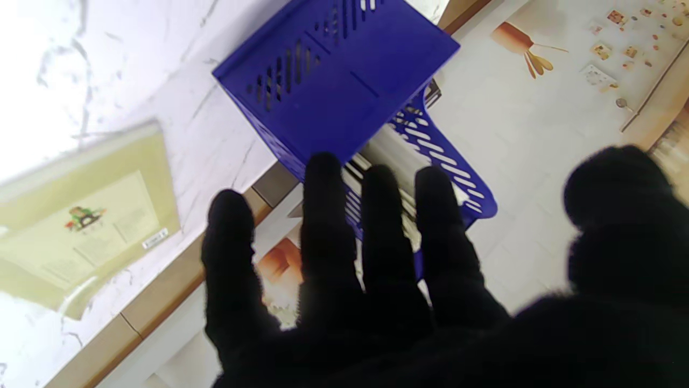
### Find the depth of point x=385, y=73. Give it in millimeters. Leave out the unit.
235

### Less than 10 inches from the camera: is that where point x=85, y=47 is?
Yes.

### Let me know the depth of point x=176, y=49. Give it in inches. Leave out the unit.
8.2

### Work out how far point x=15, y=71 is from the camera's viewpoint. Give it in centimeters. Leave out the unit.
14.0

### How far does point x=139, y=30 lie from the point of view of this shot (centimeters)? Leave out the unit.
17.5

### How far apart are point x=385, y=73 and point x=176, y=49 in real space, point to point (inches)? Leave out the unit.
6.1

